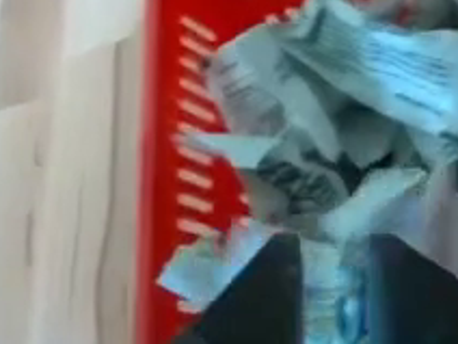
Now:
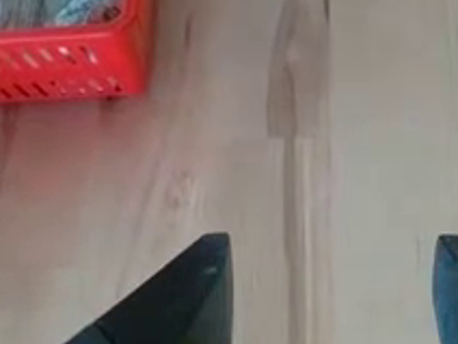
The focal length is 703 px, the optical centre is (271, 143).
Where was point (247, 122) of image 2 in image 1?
out of view
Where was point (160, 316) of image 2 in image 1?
on the gripper
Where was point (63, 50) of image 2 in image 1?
out of view
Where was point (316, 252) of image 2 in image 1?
out of view
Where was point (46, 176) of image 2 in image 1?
out of view
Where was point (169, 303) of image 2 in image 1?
on the gripper
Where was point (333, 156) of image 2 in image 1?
out of view
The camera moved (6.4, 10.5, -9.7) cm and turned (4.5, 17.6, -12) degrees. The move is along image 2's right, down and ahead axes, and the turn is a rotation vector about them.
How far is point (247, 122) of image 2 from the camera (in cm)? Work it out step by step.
In image 1: out of view, so can't triangulate
Depth ≈ 25.4 cm
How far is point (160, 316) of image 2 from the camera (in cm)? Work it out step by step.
In image 1: it moves with the camera, so can't triangulate
Depth ≈ 7.6 cm
